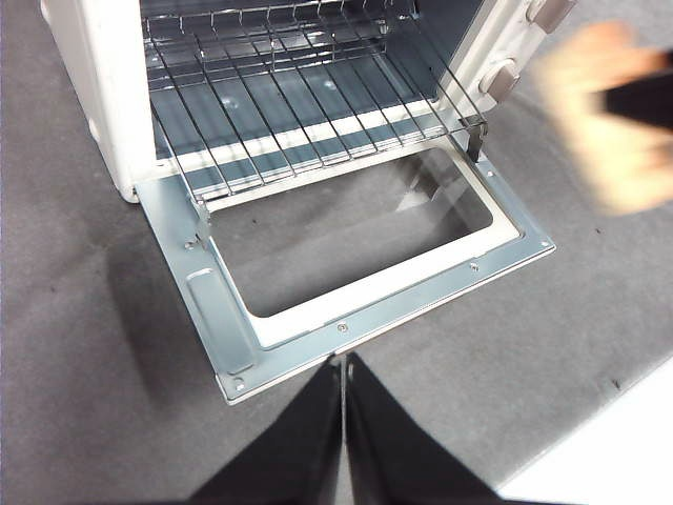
Input: Estimate the camera's range to the spot at <352, 33>.
Output: roughly 47.6 centimetres
Input: I need to know: is the spot at <398, 124> nearer the camera than the spot at <319, 478> is? (Y/N)
Output: N
Input: how far is it the spot at <22, 65> to the spot at <398, 124>
Output: roughly 32.0 centimetres
Input: what is distance of the spot at <22, 65> to the camera
Output: roughly 39.7 centimetres
Input: the depth at the spot at <529, 123>?
Output: roughly 54.4 centimetres
Input: depth of the spot at <637, 458>
Output: roughly 37.1 centimetres
